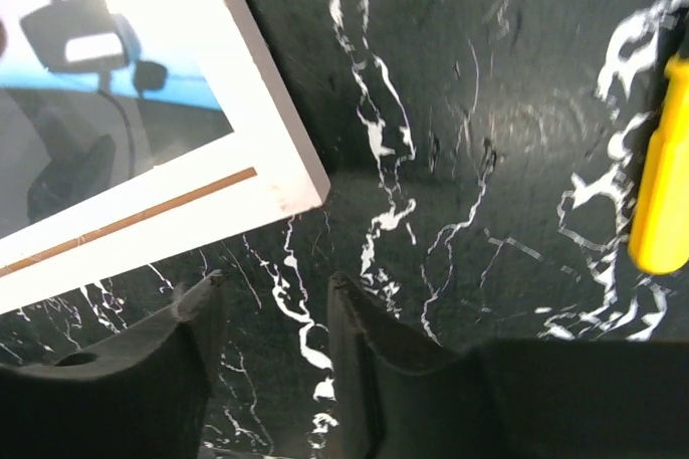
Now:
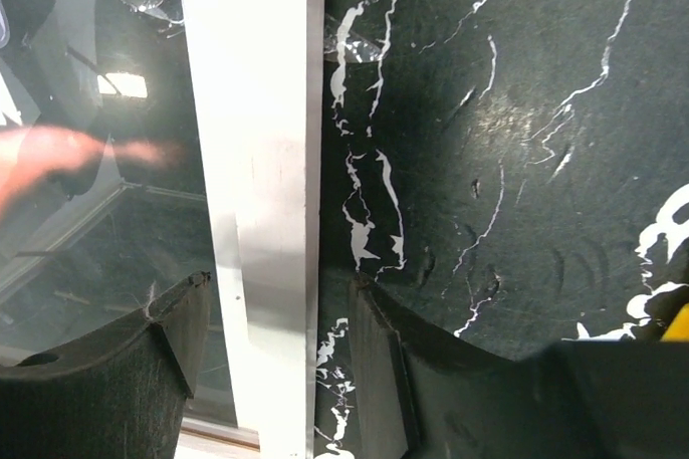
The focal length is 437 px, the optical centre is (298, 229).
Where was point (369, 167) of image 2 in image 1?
[371, 73]
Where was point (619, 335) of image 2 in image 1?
[610, 179]
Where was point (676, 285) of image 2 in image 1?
[642, 118]
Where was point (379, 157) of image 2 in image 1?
[376, 62]
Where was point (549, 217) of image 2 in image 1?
[521, 81]
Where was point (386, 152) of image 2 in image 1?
[381, 56]
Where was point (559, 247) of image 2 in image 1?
[536, 106]
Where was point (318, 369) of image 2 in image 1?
[364, 275]
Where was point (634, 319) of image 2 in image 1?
[618, 160]
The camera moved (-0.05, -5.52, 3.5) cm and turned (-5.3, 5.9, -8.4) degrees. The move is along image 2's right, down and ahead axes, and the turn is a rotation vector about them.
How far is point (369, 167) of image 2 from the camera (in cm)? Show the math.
Match in image 1: (371, 73)
Lens distortion: small
Corrected for the turn = (371, 73) rotated by (5.3, -5.9, 8.4) degrees = (353, 38)
Parallax in y = 38 - 167 = -129 px
Pixels from centre = 38 - 229 = -191 px
Depth = (focal length * move down - pixels from centre * move ahead) / parallax = (437 * (-5.52) - (-191) * 3.5) / (-129) = (-2412.24 - (-668.5)) / (-129) = -1743.74 / (-129) = 13.5 cm
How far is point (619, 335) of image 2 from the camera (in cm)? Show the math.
Match in image 1: (610, 179)
Lens distortion: small
Corrected for the turn = (610, 179) rotated by (5.3, -5.9, 8.4) degrees = (556, 183)
Parallax in y = 183 - 335 = -152 px
Pixels from centre = 183 - 229 = -46 px
Depth = (focal length * move down - pixels from centre * move ahead) / parallax = (437 * (-5.52) - (-46) * 3.5) / (-152) = (-2412.24 - (-161)) / (-152) = -2251.24 / (-152) = 14.8 cm
